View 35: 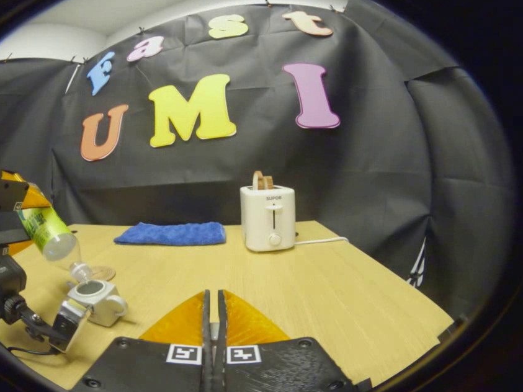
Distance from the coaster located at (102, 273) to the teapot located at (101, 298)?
20.7 centimeters
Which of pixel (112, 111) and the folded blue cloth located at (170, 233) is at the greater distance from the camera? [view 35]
pixel (112, 111)
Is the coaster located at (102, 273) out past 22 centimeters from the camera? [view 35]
yes
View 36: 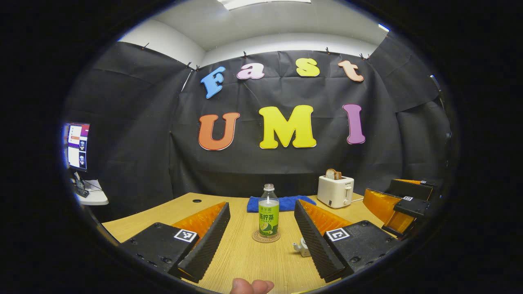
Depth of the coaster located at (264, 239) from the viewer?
30.0 centimeters
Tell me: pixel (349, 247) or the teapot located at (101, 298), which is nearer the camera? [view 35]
the teapot located at (101, 298)
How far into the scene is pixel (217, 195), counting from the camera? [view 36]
75.4 centimeters
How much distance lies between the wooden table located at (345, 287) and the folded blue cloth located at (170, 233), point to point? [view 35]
51.0 centimeters
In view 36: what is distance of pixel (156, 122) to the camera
68.4 centimeters
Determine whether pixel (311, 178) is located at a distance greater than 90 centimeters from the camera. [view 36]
no
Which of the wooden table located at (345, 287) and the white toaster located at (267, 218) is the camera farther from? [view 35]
the white toaster
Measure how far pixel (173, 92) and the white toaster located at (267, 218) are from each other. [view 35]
69.1 centimeters
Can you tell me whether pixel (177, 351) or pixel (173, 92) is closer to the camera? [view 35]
pixel (177, 351)
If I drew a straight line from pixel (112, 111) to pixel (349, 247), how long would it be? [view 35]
115.3 centimeters
